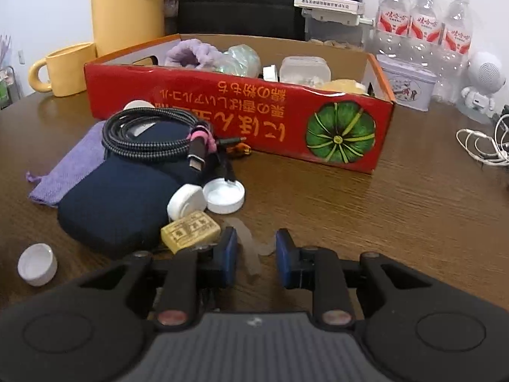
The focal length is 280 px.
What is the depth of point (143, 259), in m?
0.086
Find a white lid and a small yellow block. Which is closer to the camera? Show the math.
White lid: at (224, 197), depth: about 18.9 cm
Small yellow block: at (197, 228), depth: about 15.8 cm
Depths: 15.8 < 18.9
Closer to the camera: small yellow block
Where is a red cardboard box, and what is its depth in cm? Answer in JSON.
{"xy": [331, 128], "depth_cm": 21.9}
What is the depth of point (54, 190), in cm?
18.7
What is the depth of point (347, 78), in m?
0.393
